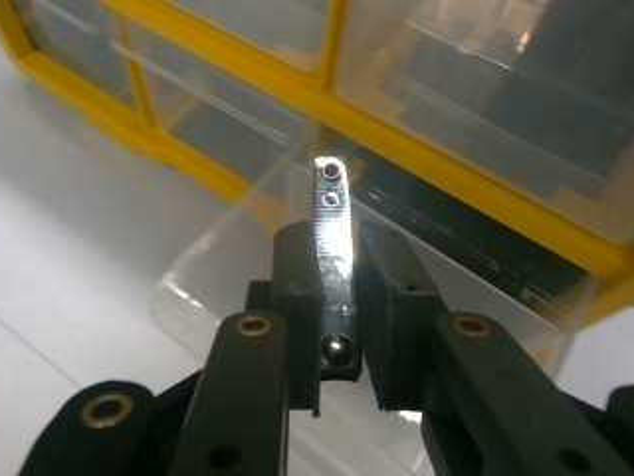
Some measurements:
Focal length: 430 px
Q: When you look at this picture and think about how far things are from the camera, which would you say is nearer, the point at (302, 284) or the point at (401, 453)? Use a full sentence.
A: Comparing how far the point at (302, 284) and the point at (401, 453) are from the camera, the nearer is the point at (302, 284).
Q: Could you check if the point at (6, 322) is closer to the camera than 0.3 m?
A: yes
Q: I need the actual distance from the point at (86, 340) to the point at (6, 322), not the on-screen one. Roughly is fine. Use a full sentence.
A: The Euclidean distance from the point at (86, 340) to the point at (6, 322) measures 0.05 m.
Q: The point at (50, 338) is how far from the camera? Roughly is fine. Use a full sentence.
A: The camera is separated from the point at (50, 338) by 0.22 m.
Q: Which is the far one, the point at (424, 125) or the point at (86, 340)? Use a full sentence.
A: Comparing the point at (86, 340) and the point at (424, 125), the more distant object is the point at (86, 340).
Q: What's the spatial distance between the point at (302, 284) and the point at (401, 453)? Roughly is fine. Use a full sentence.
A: The real-world distance between the point at (302, 284) and the point at (401, 453) is approximately 0.17 m.
